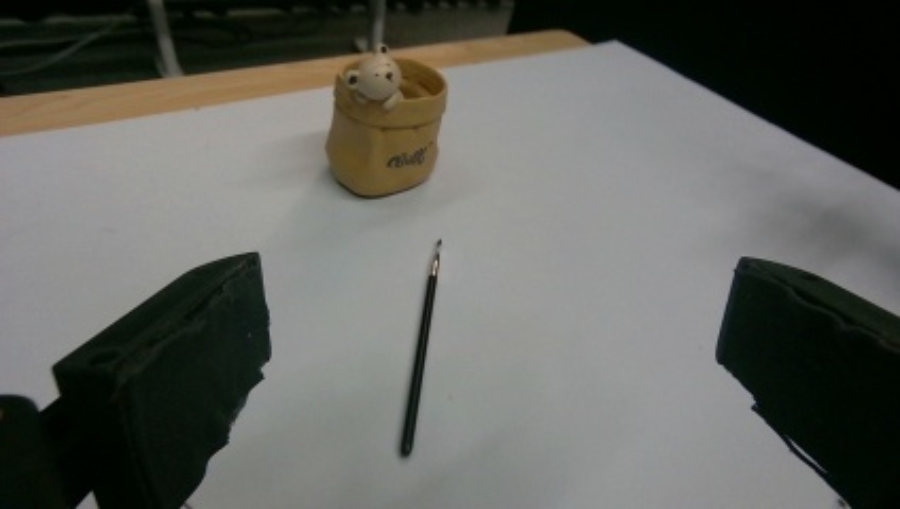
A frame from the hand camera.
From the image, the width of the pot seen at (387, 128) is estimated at 76 mm.
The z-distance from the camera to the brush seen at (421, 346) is 258 mm.
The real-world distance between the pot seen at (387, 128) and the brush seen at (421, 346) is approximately 148 mm.
